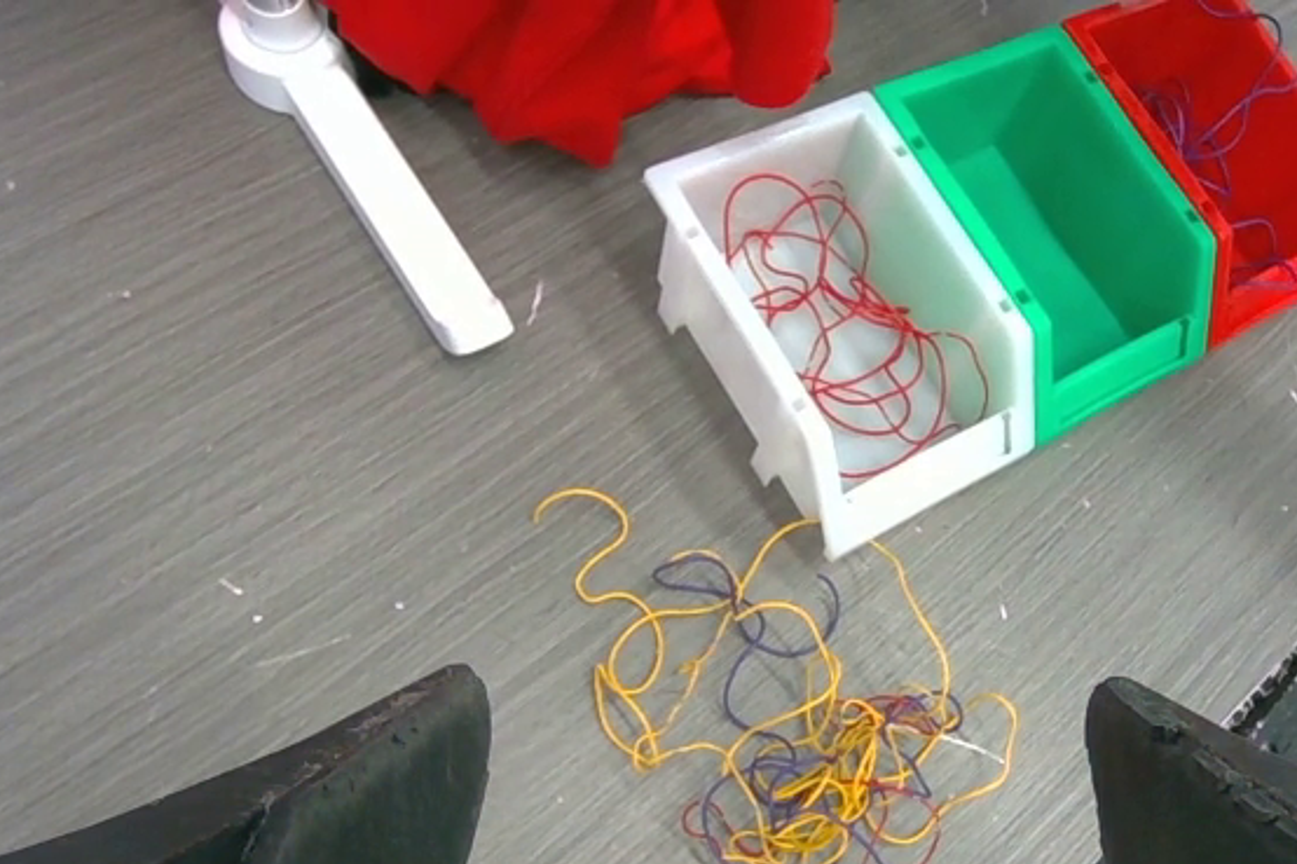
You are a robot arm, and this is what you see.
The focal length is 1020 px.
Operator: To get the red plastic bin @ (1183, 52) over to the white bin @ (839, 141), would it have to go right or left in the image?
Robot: left
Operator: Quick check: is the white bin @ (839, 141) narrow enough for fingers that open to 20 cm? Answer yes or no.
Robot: yes
